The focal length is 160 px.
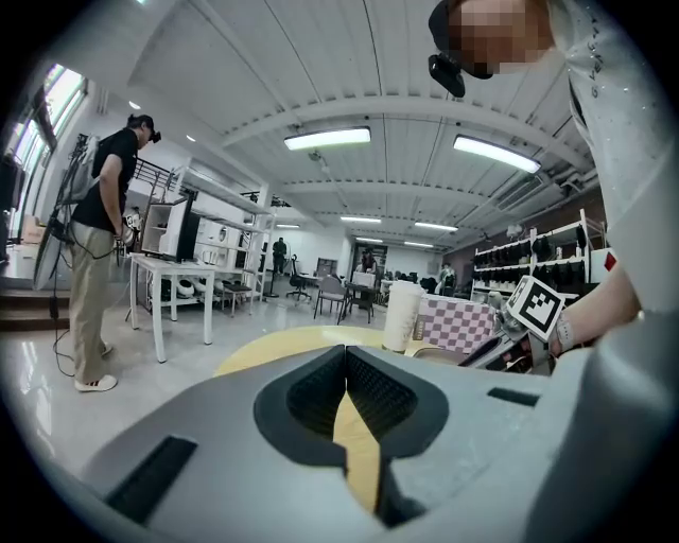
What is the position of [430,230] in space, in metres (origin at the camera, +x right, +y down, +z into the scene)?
(2.609, -1.112, 4.305)

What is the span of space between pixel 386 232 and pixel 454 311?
3.76 m

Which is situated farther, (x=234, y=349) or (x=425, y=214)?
(x=425, y=214)

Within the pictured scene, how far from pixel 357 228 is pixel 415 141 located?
3.13 metres

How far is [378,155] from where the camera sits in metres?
2.29

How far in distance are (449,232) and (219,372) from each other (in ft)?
17.74

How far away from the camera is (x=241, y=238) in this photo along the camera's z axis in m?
4.82

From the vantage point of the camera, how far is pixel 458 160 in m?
1.88

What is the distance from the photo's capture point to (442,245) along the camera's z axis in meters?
4.29

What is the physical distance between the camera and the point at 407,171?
2.53 metres

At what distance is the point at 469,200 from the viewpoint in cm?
263.2

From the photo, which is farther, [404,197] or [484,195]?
[404,197]

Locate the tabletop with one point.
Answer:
(277, 345)

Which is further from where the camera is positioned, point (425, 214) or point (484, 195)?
point (425, 214)

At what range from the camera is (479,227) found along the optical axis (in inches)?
146.84

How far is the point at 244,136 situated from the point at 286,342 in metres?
2.92

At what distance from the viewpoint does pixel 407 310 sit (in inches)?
14.79

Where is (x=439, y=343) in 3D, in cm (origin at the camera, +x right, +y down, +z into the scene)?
(87.0, 66.4, 121.6)
